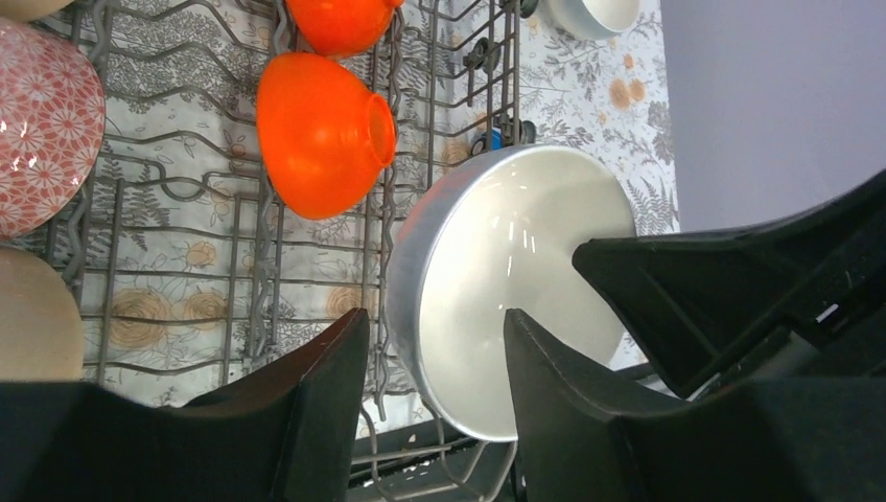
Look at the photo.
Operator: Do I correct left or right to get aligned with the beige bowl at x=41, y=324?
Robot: I'd say left.
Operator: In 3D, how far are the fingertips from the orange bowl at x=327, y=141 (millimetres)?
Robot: About 164 millimetres straight-line.
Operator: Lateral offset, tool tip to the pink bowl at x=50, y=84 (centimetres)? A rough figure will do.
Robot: 18 centimetres left.
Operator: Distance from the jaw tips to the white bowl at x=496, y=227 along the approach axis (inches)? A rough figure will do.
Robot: That'd be 3 inches.
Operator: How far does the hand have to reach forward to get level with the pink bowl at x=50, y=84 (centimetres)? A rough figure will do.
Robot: About 11 centimetres, forward only.
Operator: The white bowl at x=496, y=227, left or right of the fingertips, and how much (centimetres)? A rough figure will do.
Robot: It comes to 3 centimetres right.
